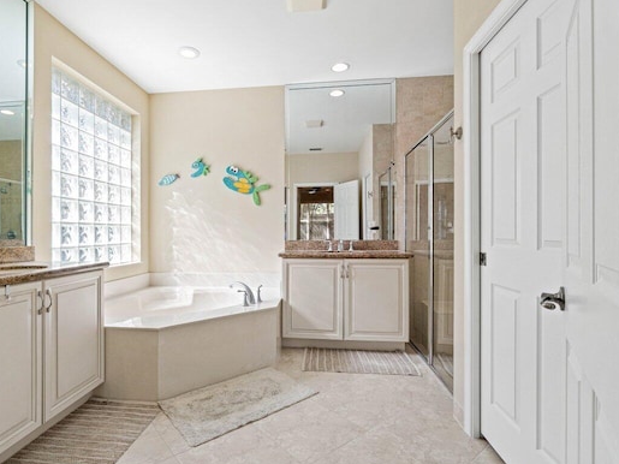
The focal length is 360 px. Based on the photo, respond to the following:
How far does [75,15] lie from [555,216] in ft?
9.98

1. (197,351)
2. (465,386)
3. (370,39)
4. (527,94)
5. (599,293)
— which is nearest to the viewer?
(599,293)

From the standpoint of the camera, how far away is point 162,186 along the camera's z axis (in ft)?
12.2

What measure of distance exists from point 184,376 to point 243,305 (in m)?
0.70

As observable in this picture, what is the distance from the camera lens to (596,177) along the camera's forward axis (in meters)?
0.57

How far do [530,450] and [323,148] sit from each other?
2891 millimetres

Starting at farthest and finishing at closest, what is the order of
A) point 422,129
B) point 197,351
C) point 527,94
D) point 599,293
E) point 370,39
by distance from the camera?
1. point 422,129
2. point 370,39
3. point 197,351
4. point 527,94
5. point 599,293

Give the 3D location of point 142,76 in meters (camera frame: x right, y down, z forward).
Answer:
(-1.61, -1.49, 3.30)

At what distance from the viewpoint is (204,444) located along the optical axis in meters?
1.70

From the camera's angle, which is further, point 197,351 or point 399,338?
point 399,338

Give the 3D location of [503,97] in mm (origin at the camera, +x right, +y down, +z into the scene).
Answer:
(853, -596, 1669)

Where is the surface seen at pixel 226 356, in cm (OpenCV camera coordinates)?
(-58, 87, 243)

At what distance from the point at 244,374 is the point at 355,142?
2.43 m

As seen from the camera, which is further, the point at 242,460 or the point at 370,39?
the point at 370,39

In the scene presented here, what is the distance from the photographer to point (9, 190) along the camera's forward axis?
2.00m

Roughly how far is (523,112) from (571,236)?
867 millimetres

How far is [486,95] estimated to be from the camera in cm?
182

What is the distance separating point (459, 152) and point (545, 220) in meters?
0.73

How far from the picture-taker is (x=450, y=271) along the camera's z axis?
2356mm

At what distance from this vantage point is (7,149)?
2.00 metres

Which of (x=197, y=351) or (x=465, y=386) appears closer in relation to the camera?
(x=465, y=386)

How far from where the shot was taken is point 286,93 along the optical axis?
364 cm

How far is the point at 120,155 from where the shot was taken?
3363 mm
